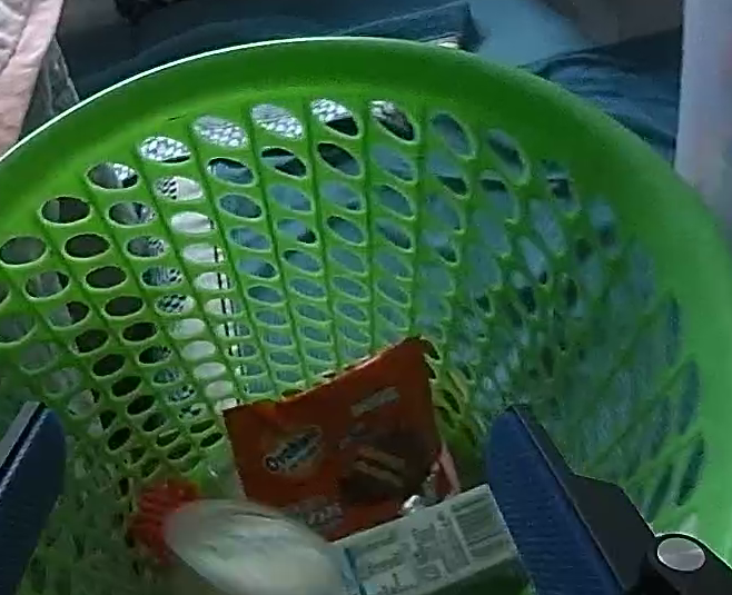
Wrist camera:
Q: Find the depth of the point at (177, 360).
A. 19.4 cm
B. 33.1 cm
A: B
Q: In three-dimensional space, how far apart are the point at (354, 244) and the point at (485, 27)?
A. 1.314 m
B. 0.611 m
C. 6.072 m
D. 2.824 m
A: B
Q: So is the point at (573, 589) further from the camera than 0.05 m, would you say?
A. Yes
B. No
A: A
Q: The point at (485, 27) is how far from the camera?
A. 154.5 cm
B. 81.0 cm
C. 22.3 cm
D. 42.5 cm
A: B
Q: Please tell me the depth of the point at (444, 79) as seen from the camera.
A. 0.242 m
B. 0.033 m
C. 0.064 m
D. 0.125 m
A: A
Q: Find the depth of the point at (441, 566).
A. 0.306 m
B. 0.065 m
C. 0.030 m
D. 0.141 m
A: A
